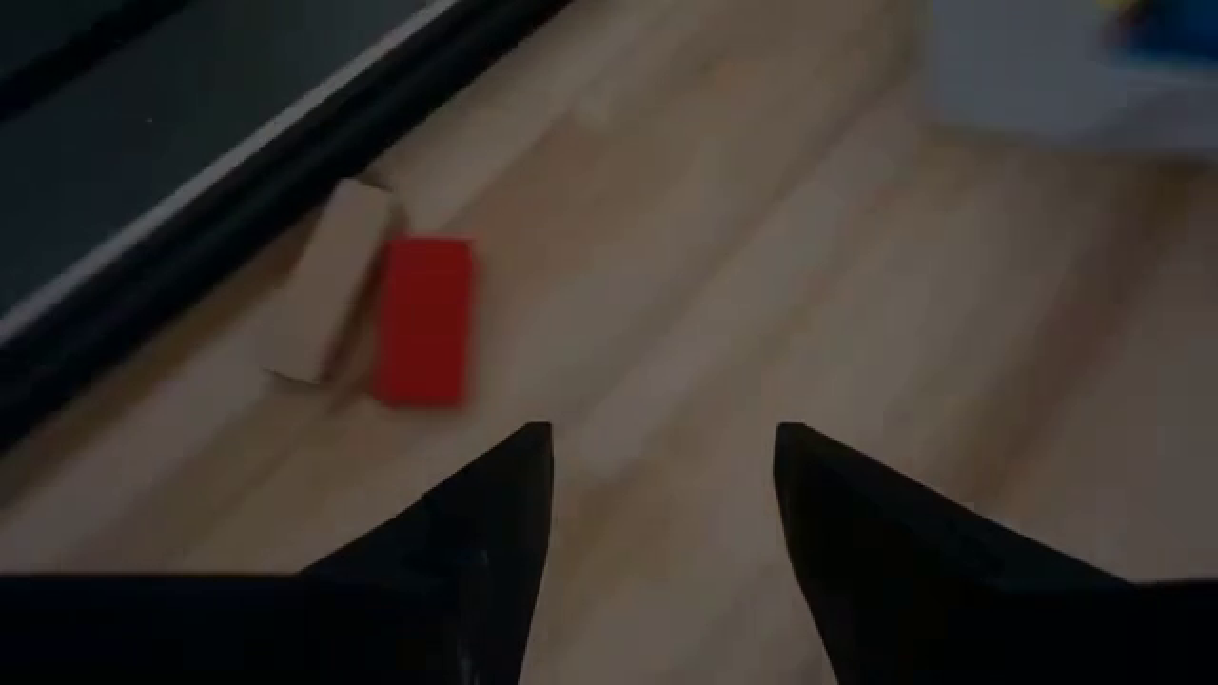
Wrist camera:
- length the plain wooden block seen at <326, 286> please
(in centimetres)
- 7.7 centimetres.
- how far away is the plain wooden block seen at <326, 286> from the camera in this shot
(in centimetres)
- 22.0 centimetres.
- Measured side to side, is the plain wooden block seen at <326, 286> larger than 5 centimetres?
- No.
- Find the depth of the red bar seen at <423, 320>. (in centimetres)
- 21.9 centimetres.
